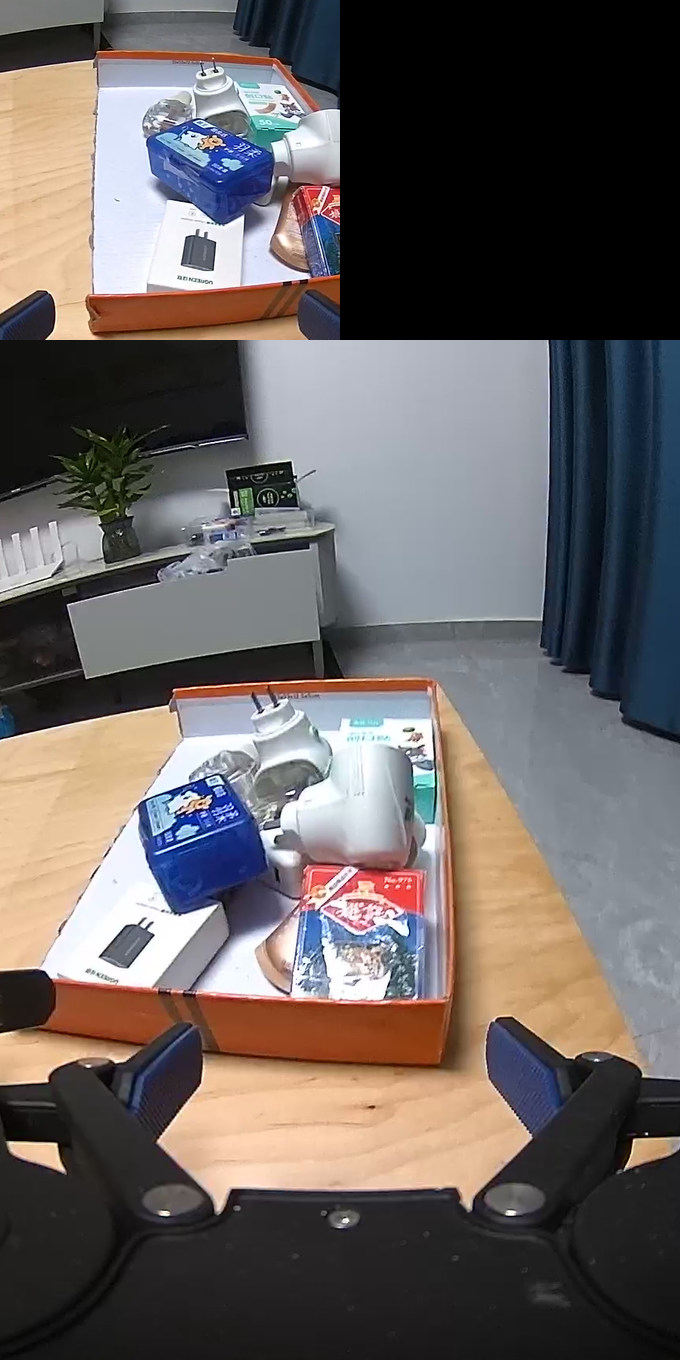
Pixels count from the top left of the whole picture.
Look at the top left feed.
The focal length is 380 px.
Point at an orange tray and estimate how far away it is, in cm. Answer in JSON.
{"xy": [205, 310], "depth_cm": 22.1}
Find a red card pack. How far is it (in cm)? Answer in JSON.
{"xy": [339, 235], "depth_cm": 26.7}
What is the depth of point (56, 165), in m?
0.339
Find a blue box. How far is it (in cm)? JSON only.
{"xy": [210, 170], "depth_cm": 25.8}
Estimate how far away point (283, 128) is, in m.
0.360
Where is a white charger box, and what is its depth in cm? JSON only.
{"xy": [197, 250], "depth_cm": 24.9}
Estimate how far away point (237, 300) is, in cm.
21.7
